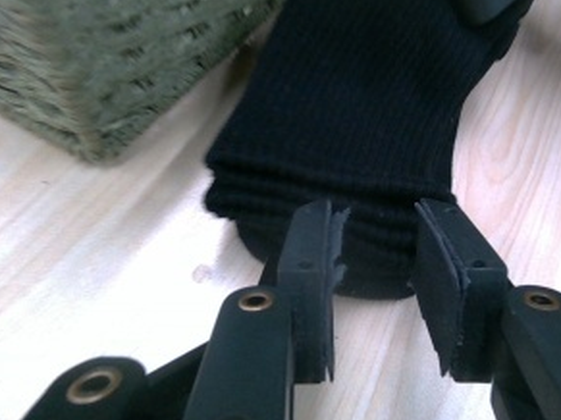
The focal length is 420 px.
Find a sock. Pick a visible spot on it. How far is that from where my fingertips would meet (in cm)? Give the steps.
Where the fingertips would meet: at (371, 235), depth ≈ 11.4 cm
Sock: at (340, 130), depth ≈ 12.0 cm
Forward = object depth - fingertip depth = 12.0 - 11.4 = 0.6 cm
Right of the fingertips ≈ -0.8 cm
Down from the fingertips ≈ -3.0 cm
Total distance = √(forward² + right² + down²) = √(0.6² + (-0.8)² + (-3.0)²) = 3.2 cm
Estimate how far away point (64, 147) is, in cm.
14.3
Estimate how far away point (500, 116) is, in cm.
20.7
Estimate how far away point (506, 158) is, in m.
0.193
